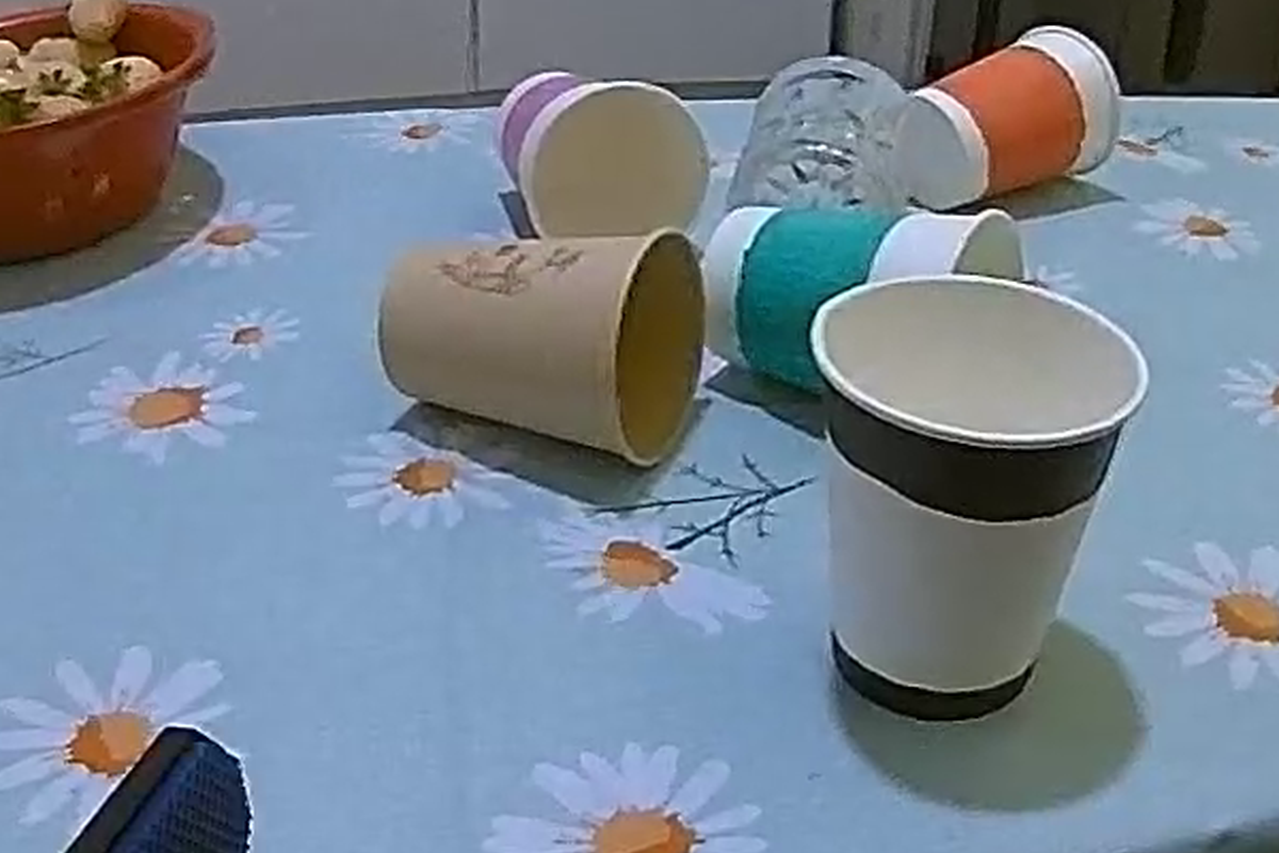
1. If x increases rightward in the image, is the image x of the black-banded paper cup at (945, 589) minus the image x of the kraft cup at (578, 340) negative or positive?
positive
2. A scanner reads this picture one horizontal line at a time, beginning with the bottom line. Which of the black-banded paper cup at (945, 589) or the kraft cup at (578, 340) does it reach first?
the black-banded paper cup
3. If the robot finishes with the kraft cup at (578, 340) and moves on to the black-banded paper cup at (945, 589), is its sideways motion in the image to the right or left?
right
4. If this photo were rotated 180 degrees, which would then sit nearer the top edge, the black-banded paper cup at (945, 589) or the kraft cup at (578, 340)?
the black-banded paper cup
